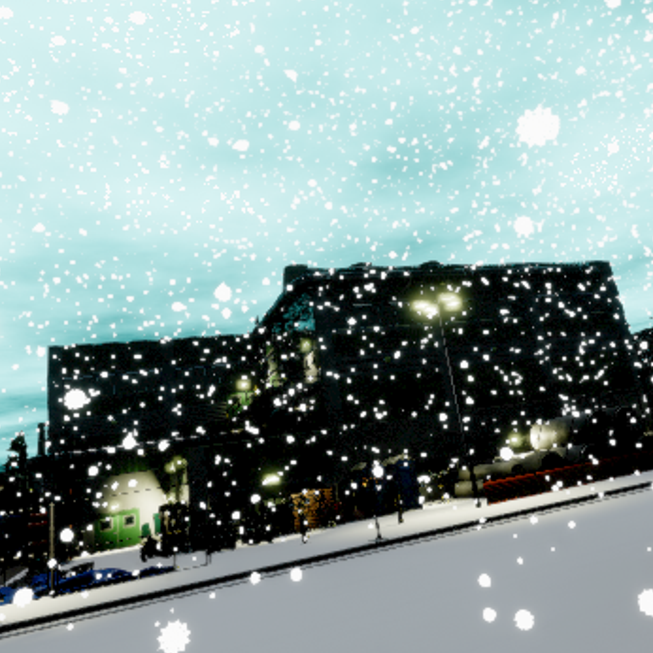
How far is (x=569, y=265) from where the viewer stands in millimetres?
45006

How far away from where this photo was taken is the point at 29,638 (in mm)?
16876

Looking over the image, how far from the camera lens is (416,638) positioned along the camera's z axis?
10.2m

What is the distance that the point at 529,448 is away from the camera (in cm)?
3993

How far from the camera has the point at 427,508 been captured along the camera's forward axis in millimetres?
34044

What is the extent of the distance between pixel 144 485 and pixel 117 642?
34955mm

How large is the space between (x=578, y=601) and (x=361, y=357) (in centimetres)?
2774

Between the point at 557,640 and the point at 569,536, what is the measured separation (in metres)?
9.27

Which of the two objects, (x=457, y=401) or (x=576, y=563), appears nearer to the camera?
(x=576, y=563)

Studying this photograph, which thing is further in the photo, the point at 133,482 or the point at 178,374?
the point at 178,374

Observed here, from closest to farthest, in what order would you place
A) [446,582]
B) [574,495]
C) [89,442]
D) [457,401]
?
1. [446,582]
2. [574,495]
3. [457,401]
4. [89,442]

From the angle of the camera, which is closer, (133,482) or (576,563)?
(133,482)

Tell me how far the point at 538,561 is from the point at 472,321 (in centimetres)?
2774

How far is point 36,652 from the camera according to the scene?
1497cm

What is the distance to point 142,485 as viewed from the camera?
4773 cm

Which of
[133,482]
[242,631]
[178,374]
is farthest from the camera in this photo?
[178,374]

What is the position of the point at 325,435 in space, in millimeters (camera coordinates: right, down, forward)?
(135, 6191, 36146)

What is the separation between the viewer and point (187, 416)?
164 ft

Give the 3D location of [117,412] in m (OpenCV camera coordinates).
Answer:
(-15.64, 6.31, 48.53)

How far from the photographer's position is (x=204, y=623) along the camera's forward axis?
47.9 feet

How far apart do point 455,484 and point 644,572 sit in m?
26.7

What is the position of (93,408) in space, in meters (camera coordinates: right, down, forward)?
(-17.30, 5.95, 48.11)

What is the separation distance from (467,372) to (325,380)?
9.90m
